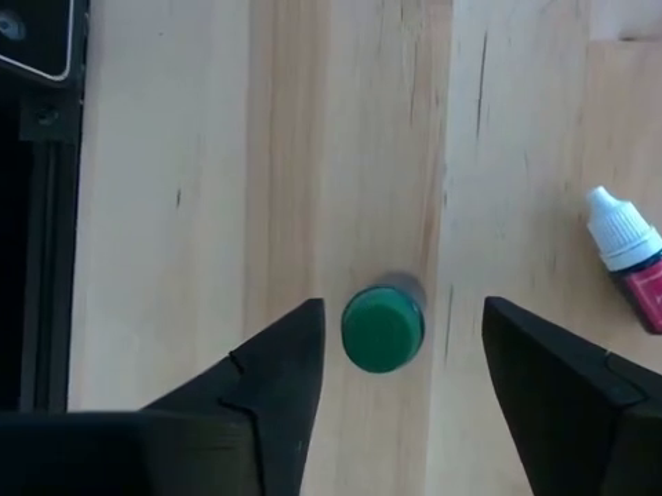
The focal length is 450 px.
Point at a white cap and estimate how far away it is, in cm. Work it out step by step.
Position in the image: (629, 241)
Edges: (592, 189), (640, 261)
Span in the image = sqrt((640 - 592)**2 + (261 - 189)**2) = 87 px
Actual span ~ 2.5 cm
Distance = focal length * actual span / span in the image = 450 * 2.5 / 87 = 12.9 cm
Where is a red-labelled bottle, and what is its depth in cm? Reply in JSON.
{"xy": [651, 276], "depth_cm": 12.8}
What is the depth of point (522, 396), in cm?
8.6
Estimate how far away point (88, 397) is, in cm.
16.7
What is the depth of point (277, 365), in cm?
7.1
